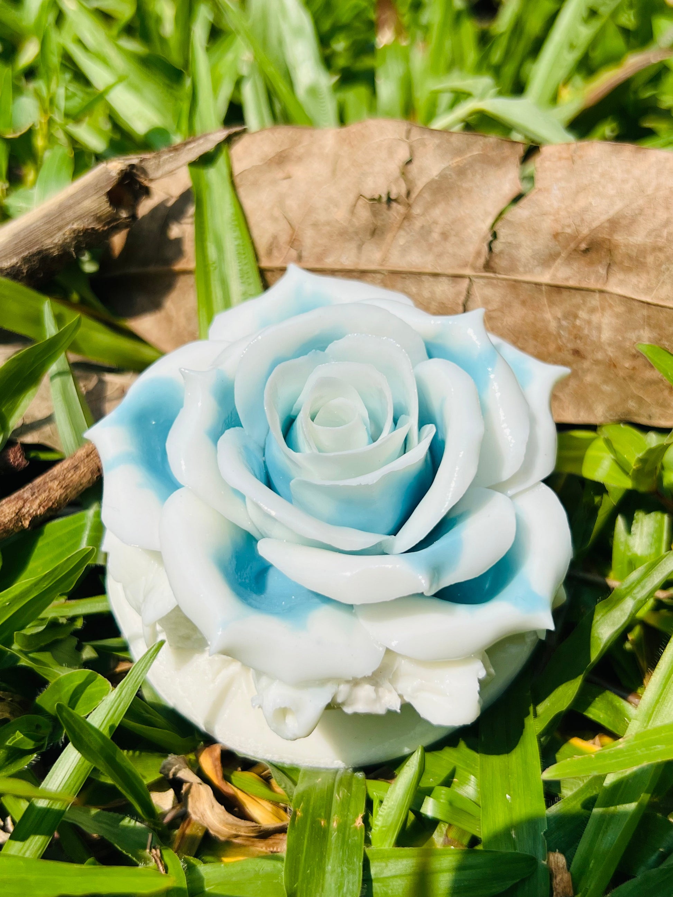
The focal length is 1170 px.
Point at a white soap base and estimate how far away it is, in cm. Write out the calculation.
Position in the image: (247, 725)
Edges: (153, 685), (487, 703)
Size in the image = √((487 − 153)² + (703 − 685)²) = 334 px
Real size ≈ 5.0 cm
Distance from the camera = focal length × real size ÷ size in the image = 1170 × 5.0 ÷ 334 = 17.5 cm
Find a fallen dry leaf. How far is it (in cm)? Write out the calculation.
Position in the image: (219, 813)
Edges: (162, 771), (281, 852)
Size in the image = √((281 − 162)² + (852 − 771)²) = 144 px
Real size ≈ 2.2 cm
Distance from the camera = focal length × real size ÷ size in the image = 1170 × 2.2 ÷ 144 = 17.9 cm
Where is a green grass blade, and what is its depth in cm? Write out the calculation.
Position in the image: (65, 395)
Edges: (47, 300), (76, 449)
Size in the image = √((76 − 47)² + (449 − 300)²) = 152 px
Real size ≈ 2.7 cm
Distance from the camera = focal length × real size ÷ size in the image = 1170 × 2.7 ÷ 152 = 20.8 cm
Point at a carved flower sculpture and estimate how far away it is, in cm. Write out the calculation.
Position in the image: (340, 503)
Edges: (92, 428), (563, 571)
Size in the image = √((563 − 92)² + (571 − 428)²) = 492 px
Real size ≈ 6.8 cm
Distance from the camera = focal length × real size ÷ size in the image = 1170 × 6.8 ÷ 492 = 16.2 cm
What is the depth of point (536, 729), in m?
0.182
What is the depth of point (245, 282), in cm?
22.5
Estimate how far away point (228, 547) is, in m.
0.162
